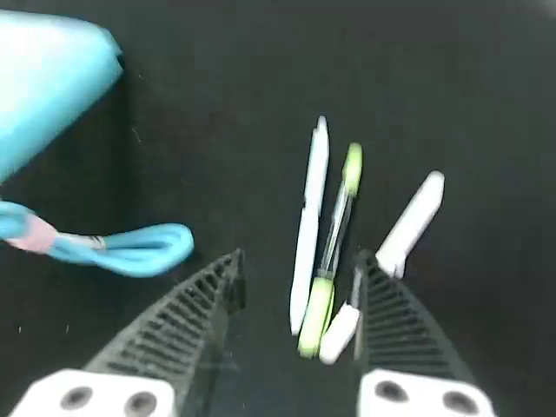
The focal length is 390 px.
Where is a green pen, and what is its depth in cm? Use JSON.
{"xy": [338, 226], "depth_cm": 25.3}
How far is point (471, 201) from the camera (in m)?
0.262
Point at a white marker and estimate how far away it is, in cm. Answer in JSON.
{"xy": [404, 229], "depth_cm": 25.0}
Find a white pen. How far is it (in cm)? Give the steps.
Location: (308, 218)
Endpoints: (294, 335), (324, 116)
Apparent size = √((324 - 294)² + (335 - 116)²) = 221 px
Actual size ≈ 14.5 cm
Depth = focal length × actual size / apparent size = 390 × 14.5 / 221 = 25.6 cm
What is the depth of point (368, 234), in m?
0.254
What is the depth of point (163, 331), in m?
0.093
